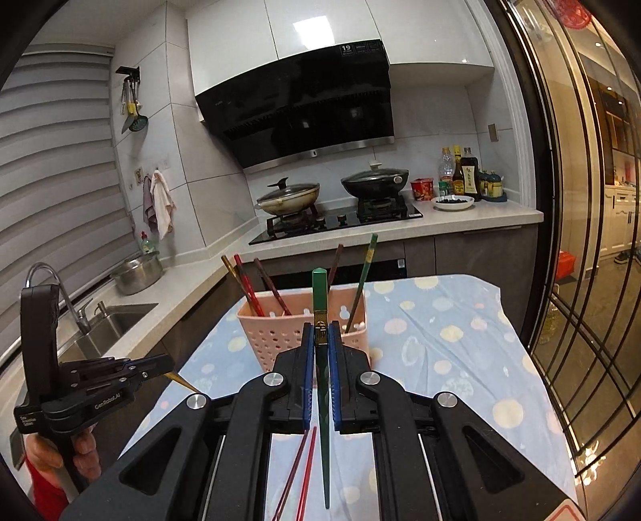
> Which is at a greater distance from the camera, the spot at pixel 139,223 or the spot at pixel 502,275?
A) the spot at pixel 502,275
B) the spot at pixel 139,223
B
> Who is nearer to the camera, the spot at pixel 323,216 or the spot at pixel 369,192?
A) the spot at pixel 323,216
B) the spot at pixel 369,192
B
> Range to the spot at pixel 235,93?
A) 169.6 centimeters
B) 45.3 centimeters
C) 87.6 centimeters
C
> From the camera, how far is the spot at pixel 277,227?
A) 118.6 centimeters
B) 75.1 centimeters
A
